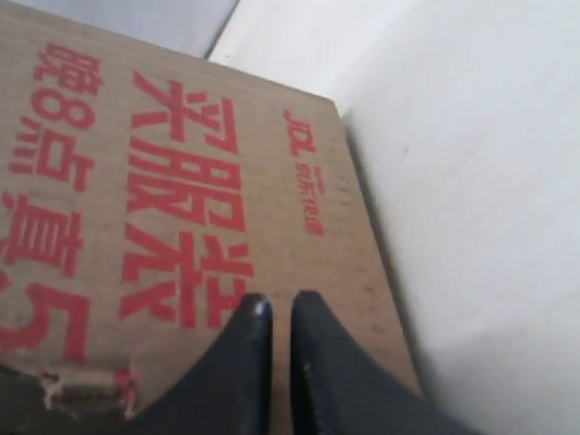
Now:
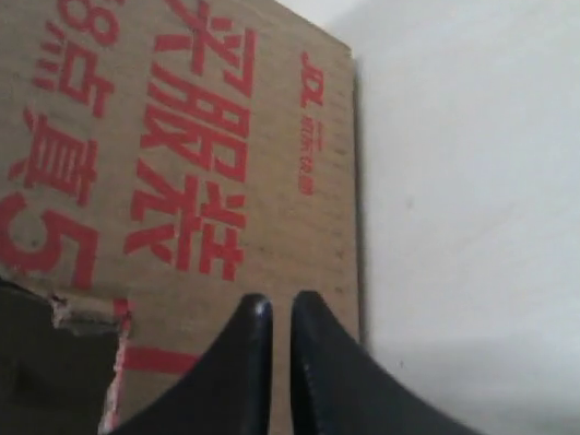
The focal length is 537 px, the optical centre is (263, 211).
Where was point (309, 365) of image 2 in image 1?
on the gripper
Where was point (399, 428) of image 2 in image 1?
on the gripper
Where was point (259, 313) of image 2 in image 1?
on the gripper
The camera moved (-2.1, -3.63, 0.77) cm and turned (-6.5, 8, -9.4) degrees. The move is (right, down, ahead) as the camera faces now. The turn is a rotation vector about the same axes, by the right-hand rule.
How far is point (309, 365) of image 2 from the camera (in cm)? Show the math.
Match in image 1: it moves with the camera, so can't triangulate
Estimated depth ≈ 8.9 cm
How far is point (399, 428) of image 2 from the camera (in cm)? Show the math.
Match in image 1: it moves with the camera, so can't triangulate
Estimated depth ≈ 6.5 cm
